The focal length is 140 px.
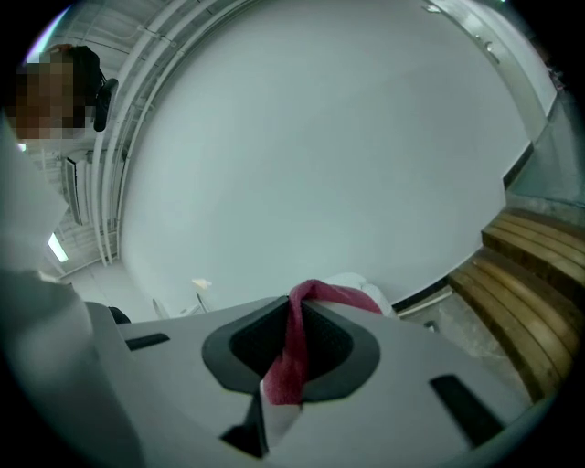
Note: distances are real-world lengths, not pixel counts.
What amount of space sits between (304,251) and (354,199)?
13.91 inches

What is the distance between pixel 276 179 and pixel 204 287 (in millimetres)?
1099

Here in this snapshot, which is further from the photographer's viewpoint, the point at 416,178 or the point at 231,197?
the point at 231,197

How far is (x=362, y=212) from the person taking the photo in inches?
23.14

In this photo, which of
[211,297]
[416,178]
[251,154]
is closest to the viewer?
[416,178]

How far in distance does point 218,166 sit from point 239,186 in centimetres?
20.1

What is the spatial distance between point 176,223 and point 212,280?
552 millimetres

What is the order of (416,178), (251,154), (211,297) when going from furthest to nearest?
(211,297), (251,154), (416,178)

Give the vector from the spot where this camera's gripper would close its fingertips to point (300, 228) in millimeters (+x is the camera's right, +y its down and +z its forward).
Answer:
(46, -65, 577)

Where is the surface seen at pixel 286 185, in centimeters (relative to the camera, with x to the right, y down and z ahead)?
(-2.8, -22.4, 64.5)

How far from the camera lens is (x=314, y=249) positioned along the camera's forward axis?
0.692 m

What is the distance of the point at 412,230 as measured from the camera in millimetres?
540

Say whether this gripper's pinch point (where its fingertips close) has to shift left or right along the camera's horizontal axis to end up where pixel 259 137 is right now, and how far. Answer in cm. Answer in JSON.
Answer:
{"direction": "left", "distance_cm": 16.3}

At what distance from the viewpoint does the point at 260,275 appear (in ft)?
2.718

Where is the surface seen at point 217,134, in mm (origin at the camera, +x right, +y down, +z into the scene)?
(-448, -576, 659)

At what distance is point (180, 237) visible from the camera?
95.9 centimetres

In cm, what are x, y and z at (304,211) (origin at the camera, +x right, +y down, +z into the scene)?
(6.0, -9.6, 65.5)

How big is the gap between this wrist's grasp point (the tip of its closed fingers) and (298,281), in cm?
70.1

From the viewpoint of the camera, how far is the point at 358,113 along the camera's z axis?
471 millimetres

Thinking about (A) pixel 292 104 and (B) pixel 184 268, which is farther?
(B) pixel 184 268

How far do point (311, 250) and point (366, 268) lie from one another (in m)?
0.306

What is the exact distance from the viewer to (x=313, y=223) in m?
0.659

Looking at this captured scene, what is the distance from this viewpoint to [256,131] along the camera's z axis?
606 mm

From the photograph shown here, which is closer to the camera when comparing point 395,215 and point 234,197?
point 395,215

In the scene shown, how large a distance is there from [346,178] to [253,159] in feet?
1.545

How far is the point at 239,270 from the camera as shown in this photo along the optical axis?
86.5cm

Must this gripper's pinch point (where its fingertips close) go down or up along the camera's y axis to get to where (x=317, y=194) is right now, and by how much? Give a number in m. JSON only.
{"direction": "up", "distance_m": 0.226}
